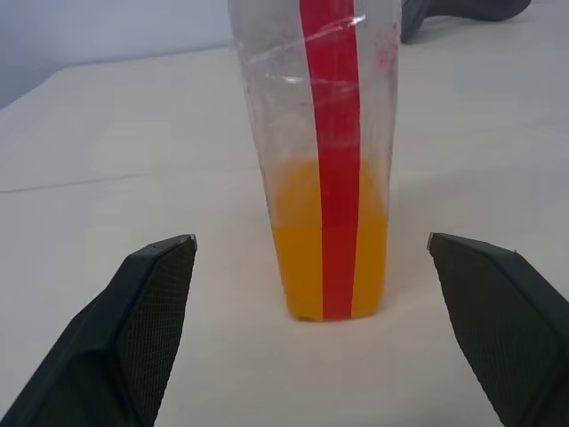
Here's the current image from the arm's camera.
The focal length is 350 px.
Depth-wise, of the spot at (356,337) and the spot at (4,204), the nearer is the spot at (356,337).
Relative to the camera, the spot at (292,234) sits at a depth of 13.3 cm.
distance from the spot at (4,204) to the spot at (348,346) is roughly 29.1 cm
